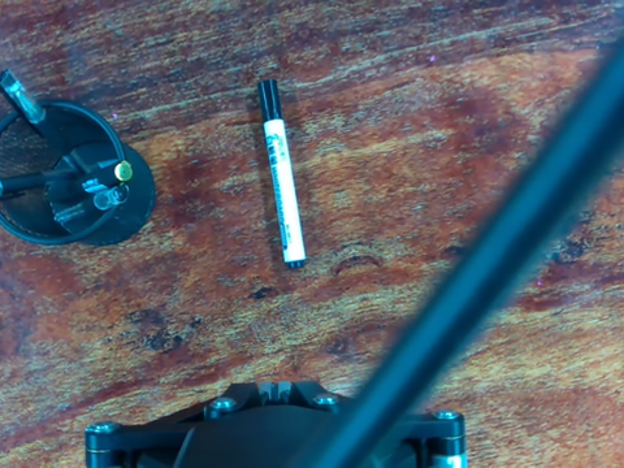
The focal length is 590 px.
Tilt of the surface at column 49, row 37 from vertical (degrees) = 90
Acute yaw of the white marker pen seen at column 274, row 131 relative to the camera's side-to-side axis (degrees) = 81
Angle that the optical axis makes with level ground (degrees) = 87
